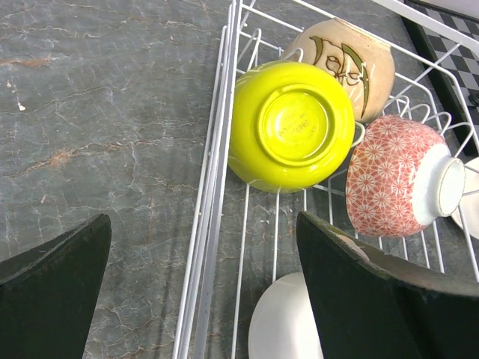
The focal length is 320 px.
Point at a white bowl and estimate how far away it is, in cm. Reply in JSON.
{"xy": [284, 332], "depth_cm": 21.0}
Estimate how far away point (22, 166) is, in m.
0.253
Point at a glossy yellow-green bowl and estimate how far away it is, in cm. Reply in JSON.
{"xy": [293, 108], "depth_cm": 23.1}
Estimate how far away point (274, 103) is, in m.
0.230
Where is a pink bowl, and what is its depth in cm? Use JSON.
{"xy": [405, 176], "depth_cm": 24.9}
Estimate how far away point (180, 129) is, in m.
0.317
